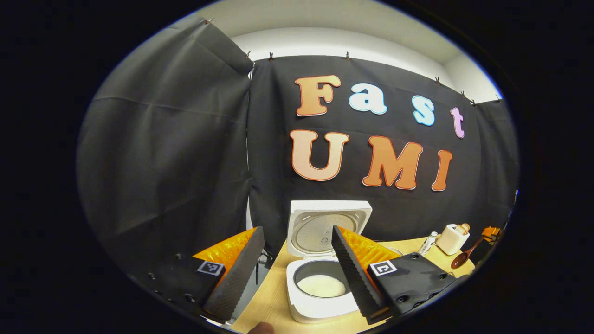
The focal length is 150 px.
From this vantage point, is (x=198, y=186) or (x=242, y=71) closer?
(x=198, y=186)

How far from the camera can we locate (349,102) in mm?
712

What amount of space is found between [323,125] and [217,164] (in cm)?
58.7

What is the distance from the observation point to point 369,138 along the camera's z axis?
2.328 feet

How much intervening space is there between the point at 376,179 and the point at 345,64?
2.671ft

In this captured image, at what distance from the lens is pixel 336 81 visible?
70.5 centimetres

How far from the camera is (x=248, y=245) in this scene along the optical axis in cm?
10.5

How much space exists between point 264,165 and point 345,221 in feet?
2.107

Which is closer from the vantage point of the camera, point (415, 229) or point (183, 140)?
point (183, 140)

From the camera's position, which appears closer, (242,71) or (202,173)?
(202,173)

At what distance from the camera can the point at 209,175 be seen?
1.908ft

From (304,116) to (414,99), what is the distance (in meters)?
0.711

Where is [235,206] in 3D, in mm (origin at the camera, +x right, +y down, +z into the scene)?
(-367, 267, 797)

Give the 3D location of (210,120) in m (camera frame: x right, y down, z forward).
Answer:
(-0.386, -0.231, 0.545)

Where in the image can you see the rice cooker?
[320, 278]

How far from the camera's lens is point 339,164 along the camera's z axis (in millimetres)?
769

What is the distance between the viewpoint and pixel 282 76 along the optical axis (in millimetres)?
763

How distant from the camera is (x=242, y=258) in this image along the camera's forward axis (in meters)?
0.085
